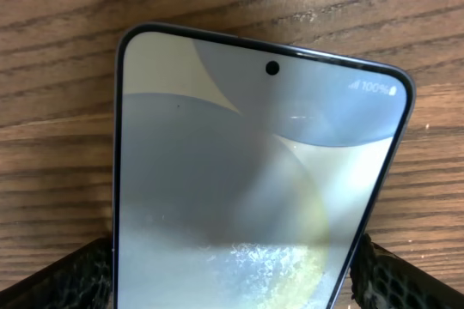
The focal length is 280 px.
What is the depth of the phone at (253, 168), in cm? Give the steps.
Actual size: about 8.1 cm
Endpoints: (114, 165), (386, 171)
Apparent size = sqrt((386 - 114)^2 + (171 - 165)^2) = 272 px
Depth = focal length * actual size / apparent size = 280 * 8.1 / 272 = 8.3 cm
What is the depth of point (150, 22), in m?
0.071
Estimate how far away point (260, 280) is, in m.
0.096
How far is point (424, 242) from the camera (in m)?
0.099
